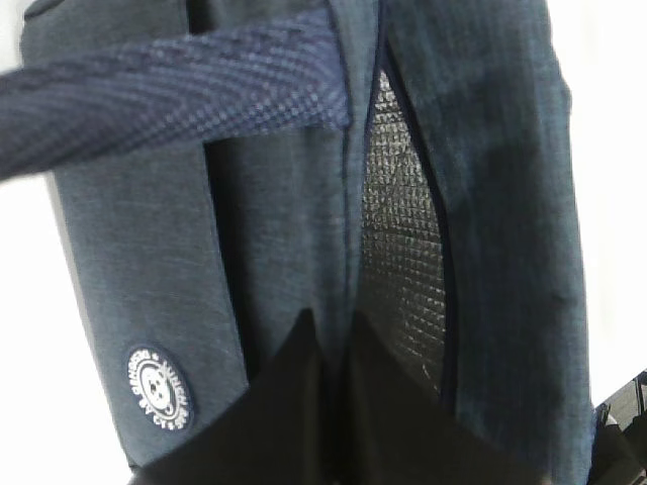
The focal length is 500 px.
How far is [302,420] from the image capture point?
0.236 feet

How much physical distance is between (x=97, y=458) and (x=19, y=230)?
13.5 cm

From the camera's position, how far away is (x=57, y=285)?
0.264m

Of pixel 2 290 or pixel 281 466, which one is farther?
pixel 2 290

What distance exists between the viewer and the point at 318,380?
3.46 inches

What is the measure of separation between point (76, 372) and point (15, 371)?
0.094 feet

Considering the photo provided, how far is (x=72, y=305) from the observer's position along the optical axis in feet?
0.882

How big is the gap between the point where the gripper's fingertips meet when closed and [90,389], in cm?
21.3

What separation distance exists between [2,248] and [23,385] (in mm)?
73

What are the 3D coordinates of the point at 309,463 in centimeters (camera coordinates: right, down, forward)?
(-0.2, 2.9, 6.0)

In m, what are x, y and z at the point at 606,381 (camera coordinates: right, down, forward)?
(0.291, 0.160, 0.516)

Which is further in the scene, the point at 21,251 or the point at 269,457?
the point at 21,251

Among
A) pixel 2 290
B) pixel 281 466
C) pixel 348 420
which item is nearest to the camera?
pixel 281 466

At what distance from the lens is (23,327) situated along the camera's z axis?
0.258 metres

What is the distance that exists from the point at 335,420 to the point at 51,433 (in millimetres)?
236

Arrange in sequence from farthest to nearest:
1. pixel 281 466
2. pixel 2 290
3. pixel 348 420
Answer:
pixel 2 290 → pixel 348 420 → pixel 281 466

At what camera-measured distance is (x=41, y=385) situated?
265 millimetres

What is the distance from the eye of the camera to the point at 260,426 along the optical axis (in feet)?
0.228

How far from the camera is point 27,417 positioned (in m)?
0.263

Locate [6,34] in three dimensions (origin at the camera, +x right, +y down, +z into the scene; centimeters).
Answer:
(-15.2, -9.1, 23.9)

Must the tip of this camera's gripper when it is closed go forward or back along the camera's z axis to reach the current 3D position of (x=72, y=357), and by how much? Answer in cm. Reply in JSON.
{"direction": "forward", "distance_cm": 15.1}

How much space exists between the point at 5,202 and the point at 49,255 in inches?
1.29

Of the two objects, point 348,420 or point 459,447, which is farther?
point 348,420

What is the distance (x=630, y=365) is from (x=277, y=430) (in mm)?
593

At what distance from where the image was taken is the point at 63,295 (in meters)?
0.266

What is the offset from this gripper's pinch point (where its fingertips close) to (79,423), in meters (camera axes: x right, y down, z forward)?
(-0.137, 0.077, 0.156)
